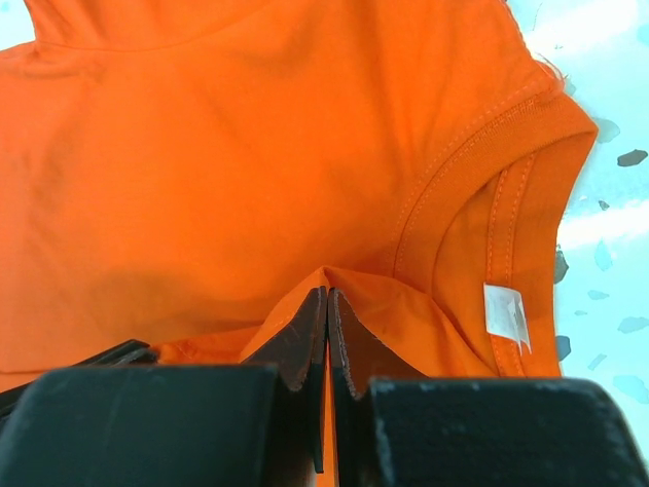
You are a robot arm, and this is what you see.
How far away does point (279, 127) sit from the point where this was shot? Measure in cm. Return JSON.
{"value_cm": 20.8}

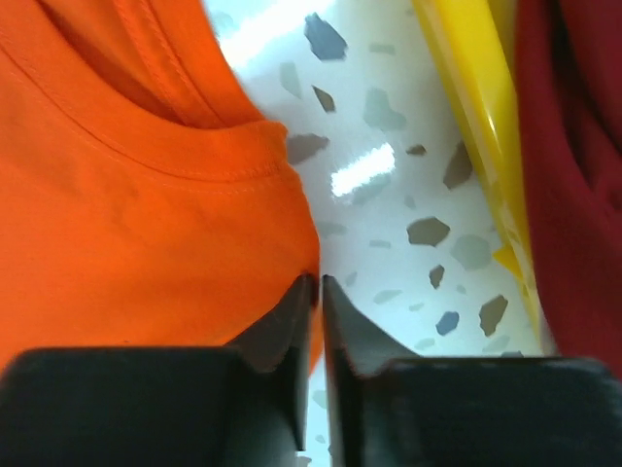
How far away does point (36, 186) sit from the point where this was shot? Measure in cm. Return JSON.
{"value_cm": 15.8}

